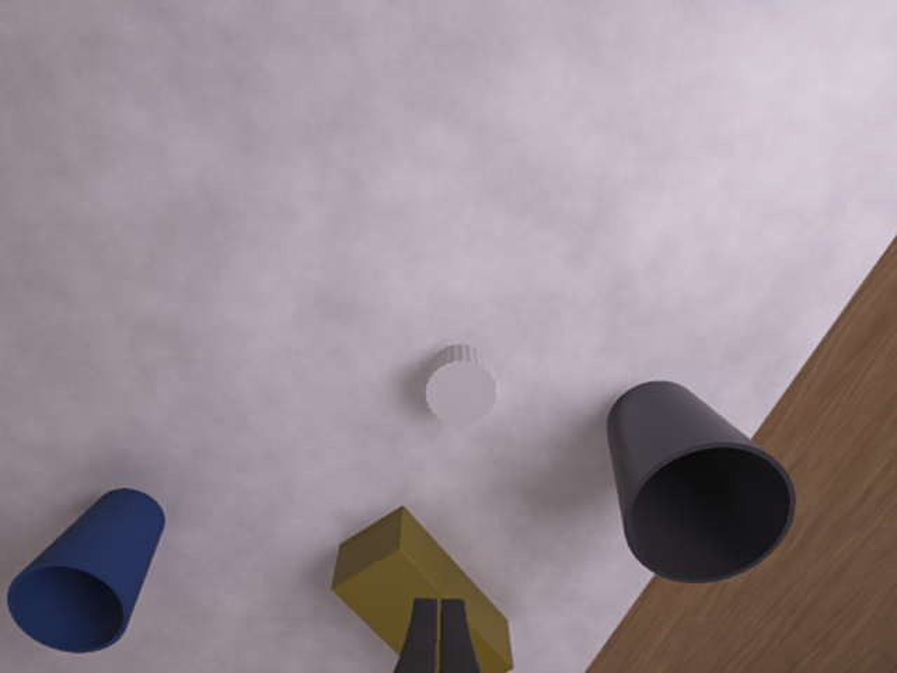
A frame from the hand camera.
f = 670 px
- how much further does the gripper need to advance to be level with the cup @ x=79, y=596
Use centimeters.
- 21.6 centimeters
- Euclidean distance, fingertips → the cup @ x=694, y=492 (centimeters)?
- 31.7 centimeters
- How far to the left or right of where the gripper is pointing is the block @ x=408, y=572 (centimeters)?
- Left by 2.5 centimeters
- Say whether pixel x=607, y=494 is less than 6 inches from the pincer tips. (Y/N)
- N
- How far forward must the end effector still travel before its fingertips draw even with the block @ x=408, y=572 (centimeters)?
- 22.6 centimeters
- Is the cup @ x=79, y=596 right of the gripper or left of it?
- Left
